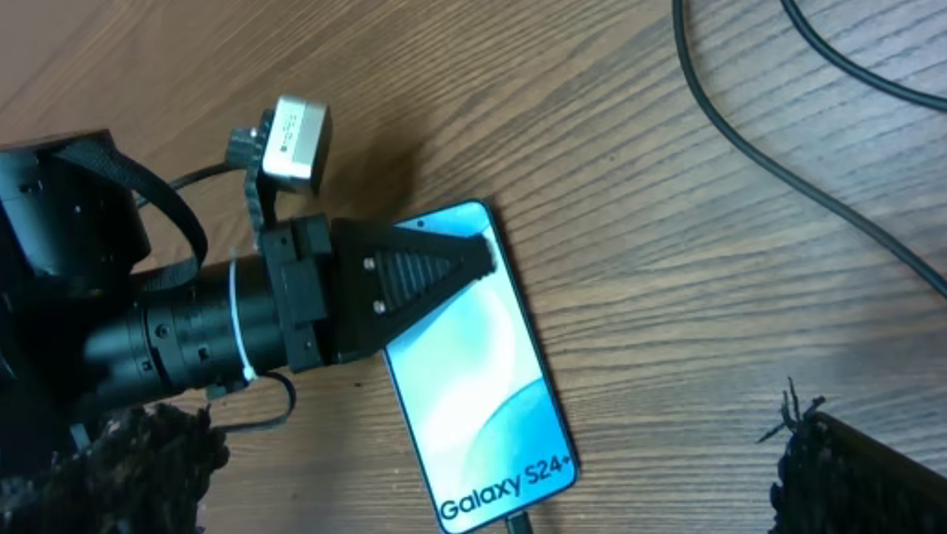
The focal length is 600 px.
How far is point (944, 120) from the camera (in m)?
0.228
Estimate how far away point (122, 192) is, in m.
0.258
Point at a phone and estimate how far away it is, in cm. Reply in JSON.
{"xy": [490, 433], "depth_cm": 31.9}
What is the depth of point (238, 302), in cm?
27.1
